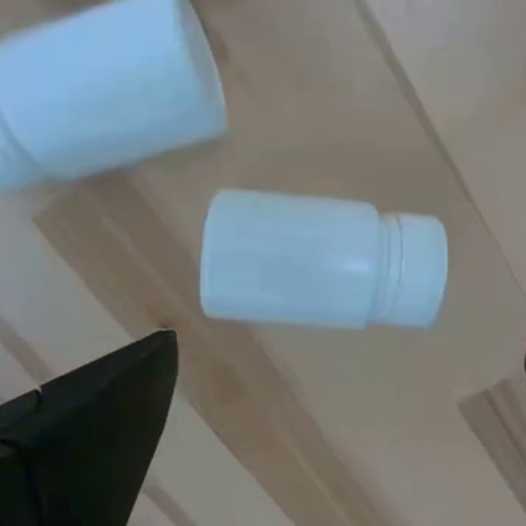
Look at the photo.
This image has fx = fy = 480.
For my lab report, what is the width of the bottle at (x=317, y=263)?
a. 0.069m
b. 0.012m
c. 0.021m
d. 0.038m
d. 0.038m
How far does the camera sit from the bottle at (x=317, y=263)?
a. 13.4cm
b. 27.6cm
a. 13.4cm
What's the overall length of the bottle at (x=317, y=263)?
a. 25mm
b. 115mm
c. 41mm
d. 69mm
d. 69mm
